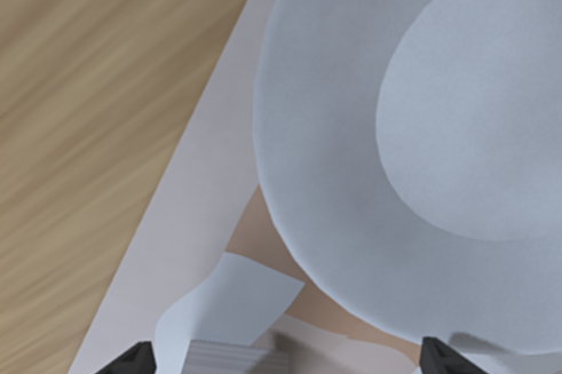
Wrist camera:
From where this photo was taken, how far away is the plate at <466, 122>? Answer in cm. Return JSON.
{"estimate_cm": 12.6}
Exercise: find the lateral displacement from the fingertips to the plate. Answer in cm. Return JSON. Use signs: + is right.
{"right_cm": 5.3}
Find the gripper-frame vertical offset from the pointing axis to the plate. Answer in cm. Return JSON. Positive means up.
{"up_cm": 6.4}
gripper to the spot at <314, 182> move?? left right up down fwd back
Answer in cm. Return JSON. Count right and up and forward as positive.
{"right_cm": 0.8, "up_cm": 4.9, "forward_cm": 1.8}
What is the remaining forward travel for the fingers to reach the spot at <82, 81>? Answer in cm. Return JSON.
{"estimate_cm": 3.6}
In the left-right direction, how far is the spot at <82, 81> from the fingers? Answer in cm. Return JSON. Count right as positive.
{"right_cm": -6.3}
